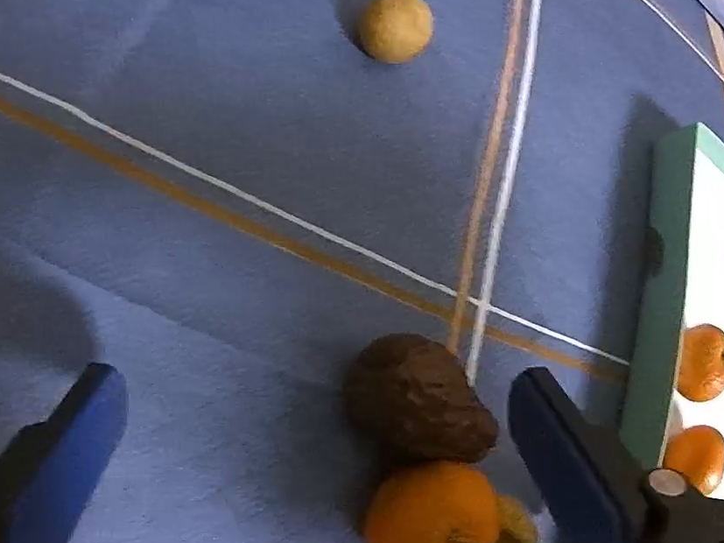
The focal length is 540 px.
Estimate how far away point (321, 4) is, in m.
0.175
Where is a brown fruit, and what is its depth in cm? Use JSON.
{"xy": [410, 395], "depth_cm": 12.7}
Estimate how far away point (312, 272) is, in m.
0.154
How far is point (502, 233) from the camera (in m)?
0.184
